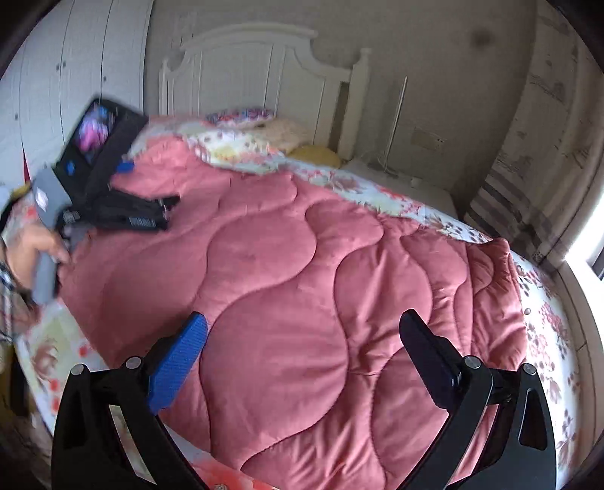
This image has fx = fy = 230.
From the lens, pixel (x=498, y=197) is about 0.59 meters away.
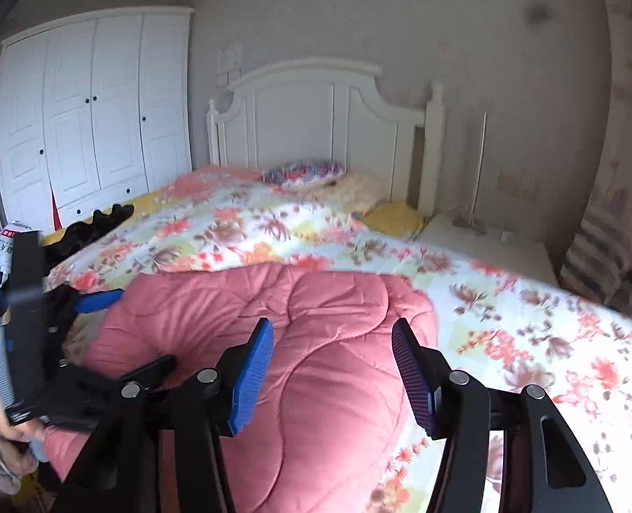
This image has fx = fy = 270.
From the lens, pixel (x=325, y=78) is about 1.07 meters away.
